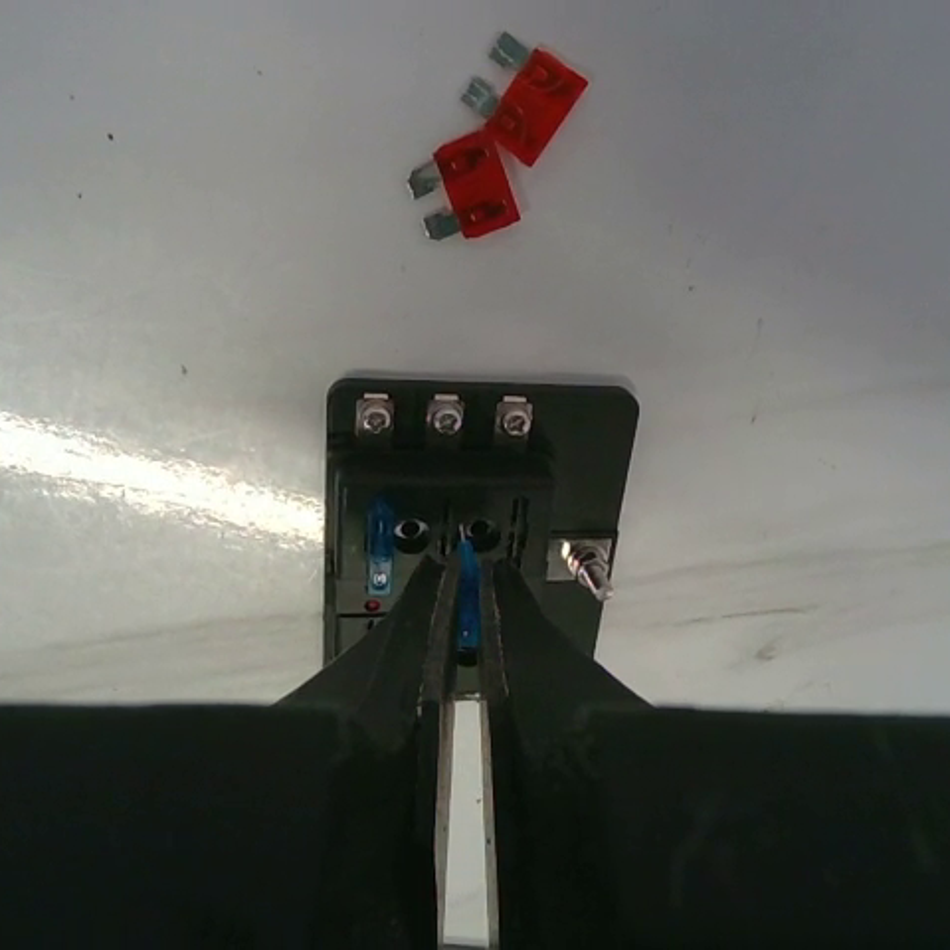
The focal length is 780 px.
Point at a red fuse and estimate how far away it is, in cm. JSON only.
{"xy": [466, 167], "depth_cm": 15.2}
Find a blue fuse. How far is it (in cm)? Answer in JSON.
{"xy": [379, 515], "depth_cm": 16.0}
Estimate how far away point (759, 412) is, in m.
0.19
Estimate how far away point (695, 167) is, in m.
0.16
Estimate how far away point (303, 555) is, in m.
0.18
